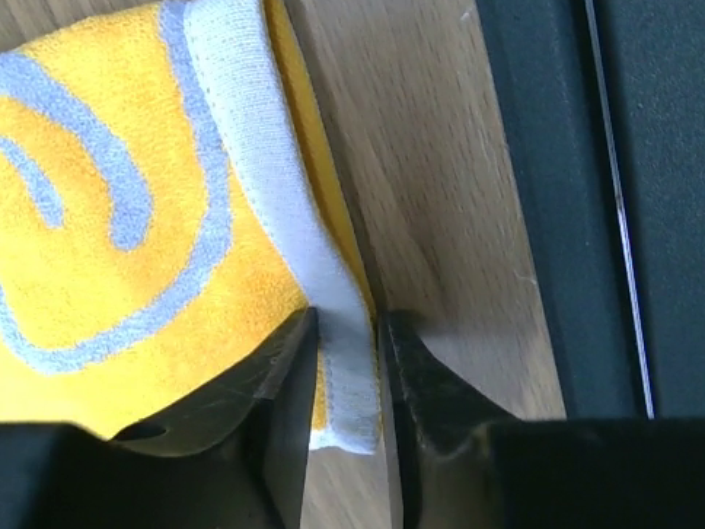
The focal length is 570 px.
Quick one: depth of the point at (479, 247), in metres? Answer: about 0.135 m
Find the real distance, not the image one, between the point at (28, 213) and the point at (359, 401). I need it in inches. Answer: about 3.9 in
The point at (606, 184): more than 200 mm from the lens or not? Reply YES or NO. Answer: NO
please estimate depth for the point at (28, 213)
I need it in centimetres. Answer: about 14.7 cm
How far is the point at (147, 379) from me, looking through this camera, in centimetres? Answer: about 16.8 cm
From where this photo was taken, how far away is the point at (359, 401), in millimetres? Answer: about 153 mm
